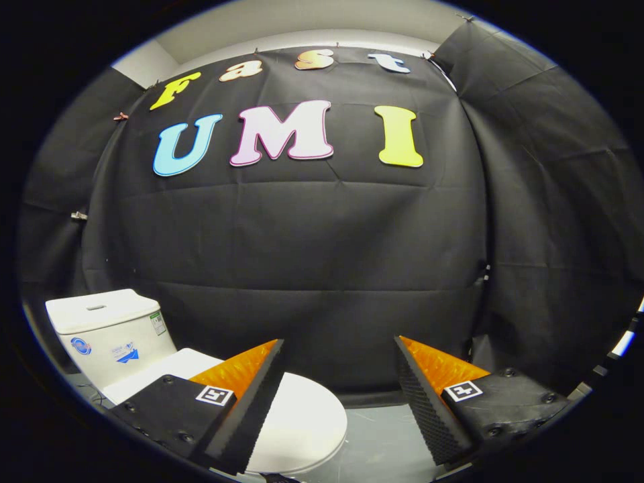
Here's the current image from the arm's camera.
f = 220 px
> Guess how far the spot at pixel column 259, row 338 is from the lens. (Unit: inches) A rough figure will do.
26 in
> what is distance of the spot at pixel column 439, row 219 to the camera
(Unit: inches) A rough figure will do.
26 in
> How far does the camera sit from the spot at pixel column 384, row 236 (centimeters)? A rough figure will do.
67 cm
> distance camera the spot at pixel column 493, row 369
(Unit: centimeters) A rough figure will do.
49 cm
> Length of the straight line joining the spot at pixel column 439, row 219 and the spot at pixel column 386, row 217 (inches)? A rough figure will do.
8 in
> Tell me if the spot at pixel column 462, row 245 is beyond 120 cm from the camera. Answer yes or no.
No
